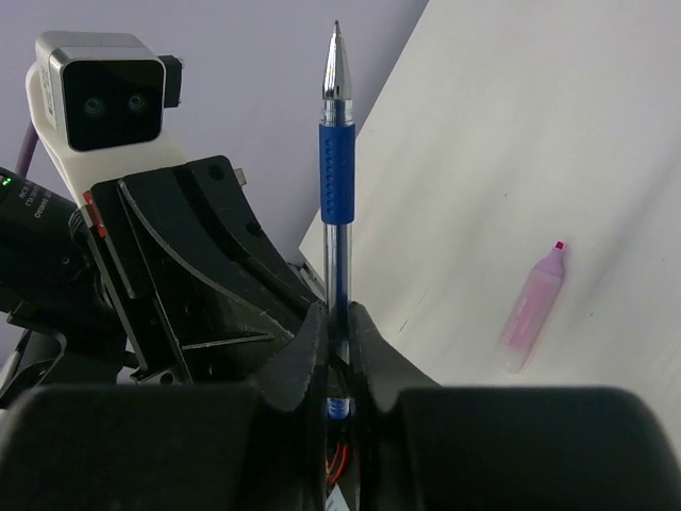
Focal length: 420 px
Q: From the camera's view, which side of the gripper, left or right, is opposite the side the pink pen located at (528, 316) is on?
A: left
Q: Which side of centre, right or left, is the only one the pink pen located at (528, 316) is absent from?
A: left
